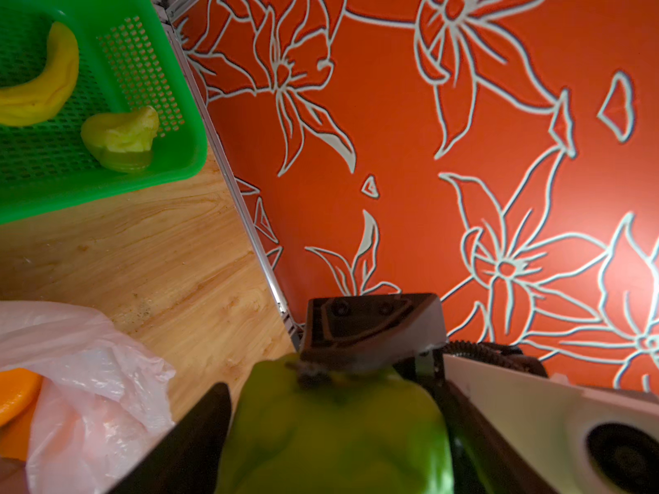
Input: How far off is the pale fruit at [122, 137] from the banana at [15, 98]?
Output: ~3.3 in.
Input: Which one is more distant from the lens: the banana at [15, 98] or the point at [295, 467]?
Output: The banana at [15, 98].
Input: Need depth of the pale fruit at [122, 137] from the camera.
Output: ~12.7 in.
Input: Is the point at [394, 267] in front of the point at [497, 419], as seen from the camera? True or false?
Output: False.
Input: distance camera the point at [288, 465]
Output: ~2.8 in.
Input: What's the distance to the point at [455, 337] from the camera position?
Output: ~23.2 in.
Input: Please report the distance between the lens and the point at [274, 120].
Output: ~21.9 in.
Input: what depth is the point at [221, 396] at
Output: ~3.6 in.
